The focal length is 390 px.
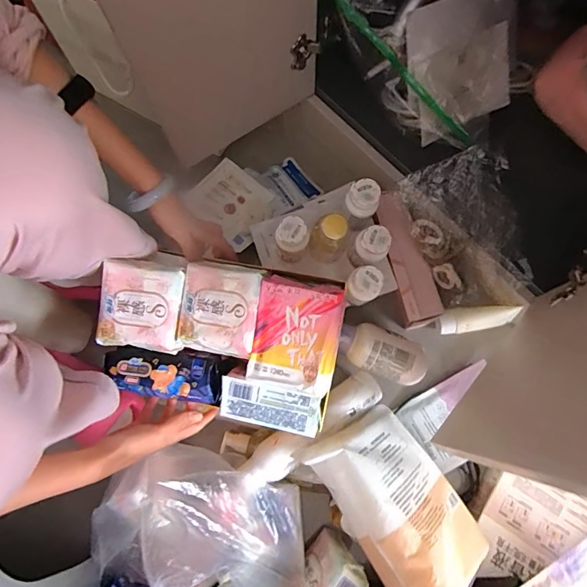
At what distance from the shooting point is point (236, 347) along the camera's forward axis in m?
0.466

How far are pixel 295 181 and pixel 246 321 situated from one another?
424mm

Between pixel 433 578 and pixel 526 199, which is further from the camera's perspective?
pixel 526 199

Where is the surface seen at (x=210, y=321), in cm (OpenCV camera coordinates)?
(-9.9, 3.3, 46.8)

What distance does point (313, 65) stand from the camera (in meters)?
0.697

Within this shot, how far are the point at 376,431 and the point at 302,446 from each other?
0.113m

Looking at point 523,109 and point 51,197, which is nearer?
point 51,197

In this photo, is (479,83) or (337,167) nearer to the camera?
(479,83)

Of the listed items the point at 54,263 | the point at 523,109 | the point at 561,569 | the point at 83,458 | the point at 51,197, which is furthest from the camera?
the point at 523,109

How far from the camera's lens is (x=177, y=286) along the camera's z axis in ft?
1.561

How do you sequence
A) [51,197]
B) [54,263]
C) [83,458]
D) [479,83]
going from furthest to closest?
[479,83]
[83,458]
[54,263]
[51,197]

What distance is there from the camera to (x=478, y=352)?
69.3cm

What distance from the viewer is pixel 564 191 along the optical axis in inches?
28.55

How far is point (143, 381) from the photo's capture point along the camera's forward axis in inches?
20.05

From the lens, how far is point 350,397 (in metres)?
0.613

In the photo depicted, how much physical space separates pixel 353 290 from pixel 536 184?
465 mm

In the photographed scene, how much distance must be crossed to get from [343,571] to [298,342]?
320mm

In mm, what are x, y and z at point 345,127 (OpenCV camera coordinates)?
(99, -314, 742)

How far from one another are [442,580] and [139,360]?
0.451 m

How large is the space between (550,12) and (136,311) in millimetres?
785

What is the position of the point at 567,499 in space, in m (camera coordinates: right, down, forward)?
(0.400, 0.300, 0.574)

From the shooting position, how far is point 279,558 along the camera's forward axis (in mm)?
526

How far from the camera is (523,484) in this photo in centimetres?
58.4
